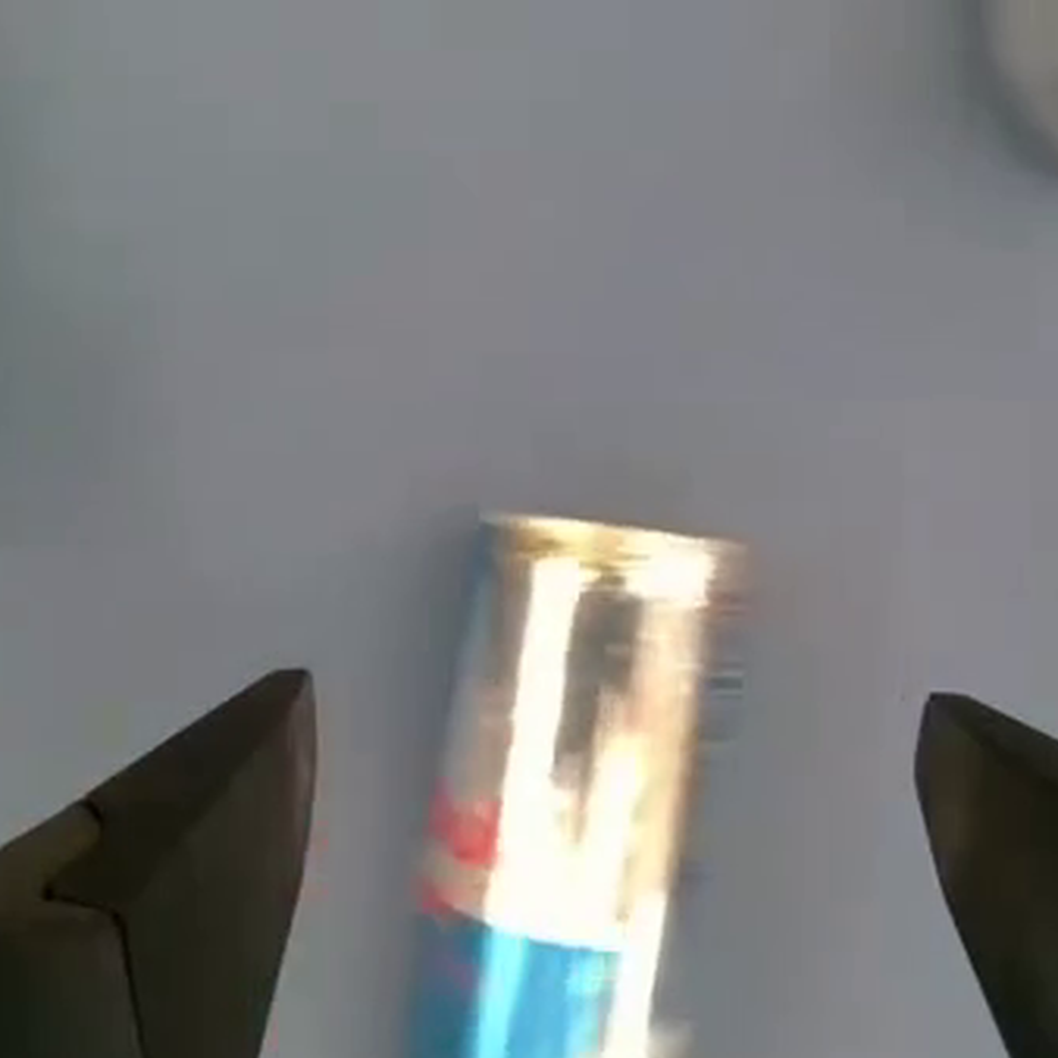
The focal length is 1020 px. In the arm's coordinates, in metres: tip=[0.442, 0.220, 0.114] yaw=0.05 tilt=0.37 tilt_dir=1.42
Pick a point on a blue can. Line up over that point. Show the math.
Blue can: at (577, 796)
Going straight down, the gripper lands at: (585, 685)
Offset right in the picture: about -0.001 m
Offset up in the picture: about -0.017 m
Picture right, in the arm's axes = (cos(yaw), sin(yaw)) = (cos(0.05), sin(0.05)) = (0.999, 0.050)
Picture up, in the arm's axes = (-sin(yaw), cos(yaw)) = (-0.050, 0.999)
Move = offset right * picture right + offset up * picture up = -0.001 * (0.999, 0.050) + (-0.017) * (-0.050, 0.999) = (0.000, -0.017) m
New position = tip + move = (0.442, 0.220) + (0.000, -0.017) = (0.442, 0.203) m
Distance to move = sqrt(0.000^2 + (-0.017)^2) = 0.017 m
Lined up already (within 0.02 m)? 0.017 < 0.02, so yes
